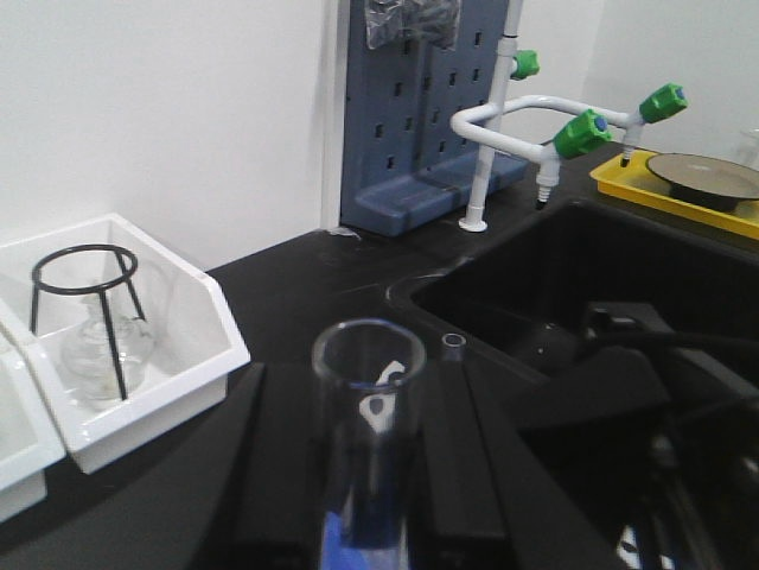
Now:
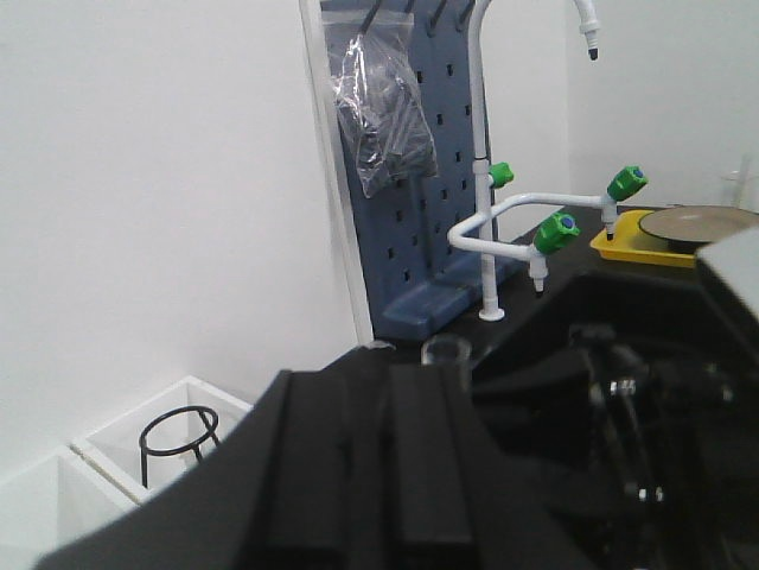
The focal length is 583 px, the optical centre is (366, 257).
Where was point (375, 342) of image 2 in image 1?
[339, 228]
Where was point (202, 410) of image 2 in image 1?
[119, 251]
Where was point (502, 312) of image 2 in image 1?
[484, 225]
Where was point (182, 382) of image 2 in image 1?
[103, 219]
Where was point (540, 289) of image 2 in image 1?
[543, 199]
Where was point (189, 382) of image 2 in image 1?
[112, 220]
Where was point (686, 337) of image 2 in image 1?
[668, 290]
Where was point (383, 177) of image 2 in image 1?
[394, 28]
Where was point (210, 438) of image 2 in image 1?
[124, 285]
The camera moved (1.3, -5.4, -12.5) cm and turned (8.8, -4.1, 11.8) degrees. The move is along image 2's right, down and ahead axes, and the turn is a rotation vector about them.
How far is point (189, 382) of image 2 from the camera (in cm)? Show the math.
Match in image 1: (112, 220)
Lens distortion: small
Without the rotation = (112, 220) rotated by (-8.8, 4.1, -11.8) degrees = (165, 357)
Parallax in y = 357 − 382 = -25 px
Pixels from centre = 357 − 257 = 100 px
Depth = (focal length × move down − pixels from centre × move ahead) ÷ parallax = (583 × (-5.4) − 100 × (-12.5)) ÷ (-25) = (-3148.2 − (-1250)) ÷ (-25) = -1898.2 ÷ (-25) = 75.9 cm
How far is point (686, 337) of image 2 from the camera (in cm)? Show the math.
Match in image 1: (668, 290)
Lens distortion: small
Without the rotation = (668, 290) rotated by (-8.8, 4.1, -11.8) degrees = (737, 313)
Parallax in x = 737 − 686 = 51 px
Pixels from centre = 737 − 366 = 371 px
Depth = (focal length × move right − pixels from centre × move ahead) ÷ parallax = (583 × 1.3 − 371 × (-12.5)) ÷ 51 = (757.9 − (-4637.5)) ÷ 51 = 5395.4 ÷ 51 = 105.8 cm
